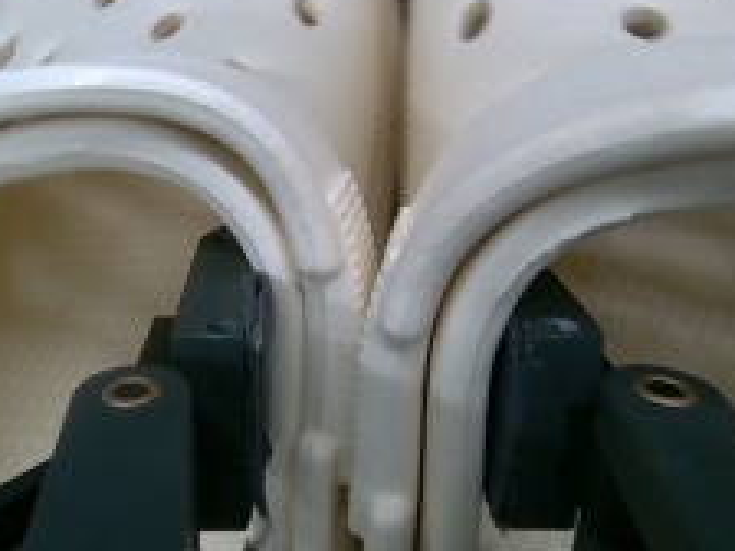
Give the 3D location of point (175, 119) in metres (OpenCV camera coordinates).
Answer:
(-0.023, -0.019, 0.083)

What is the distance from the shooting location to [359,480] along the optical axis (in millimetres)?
84

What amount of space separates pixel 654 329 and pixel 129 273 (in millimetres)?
126

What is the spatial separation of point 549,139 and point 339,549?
0.06 meters

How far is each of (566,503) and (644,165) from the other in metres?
0.04

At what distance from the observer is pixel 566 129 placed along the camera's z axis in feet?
0.23

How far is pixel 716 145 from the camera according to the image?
0.07 m

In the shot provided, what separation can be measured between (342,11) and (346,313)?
69mm

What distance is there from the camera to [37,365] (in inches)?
6.94

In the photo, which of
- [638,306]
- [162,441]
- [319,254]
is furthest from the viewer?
[638,306]

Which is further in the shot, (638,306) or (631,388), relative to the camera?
(638,306)

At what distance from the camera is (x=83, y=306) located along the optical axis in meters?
0.18

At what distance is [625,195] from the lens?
0.07m

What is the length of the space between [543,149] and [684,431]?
2.9 centimetres

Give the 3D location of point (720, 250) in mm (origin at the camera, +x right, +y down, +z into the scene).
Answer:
(73, -5, 157)

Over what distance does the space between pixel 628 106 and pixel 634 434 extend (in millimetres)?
31

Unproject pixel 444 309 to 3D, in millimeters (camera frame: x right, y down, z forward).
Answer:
(8, 4, 79)

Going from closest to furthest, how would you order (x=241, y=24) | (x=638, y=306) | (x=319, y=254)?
1. (x=319, y=254)
2. (x=241, y=24)
3. (x=638, y=306)

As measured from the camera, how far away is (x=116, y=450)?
0.06 meters

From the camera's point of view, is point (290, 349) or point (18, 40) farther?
point (18, 40)

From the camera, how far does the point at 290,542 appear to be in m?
0.09

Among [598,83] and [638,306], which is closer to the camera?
[598,83]

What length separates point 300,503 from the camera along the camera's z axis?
0.09m
